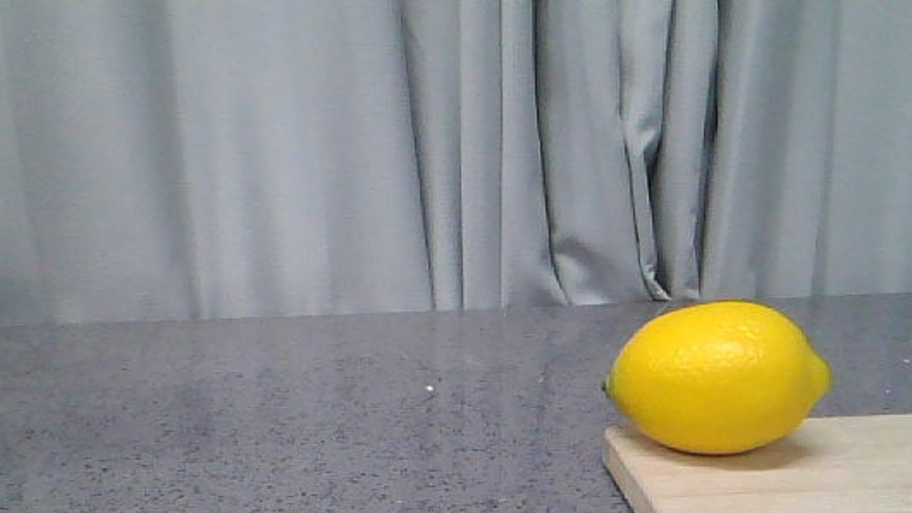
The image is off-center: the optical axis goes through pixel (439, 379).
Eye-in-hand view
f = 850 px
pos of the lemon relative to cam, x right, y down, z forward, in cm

[11.2, 0.1, 34.5]

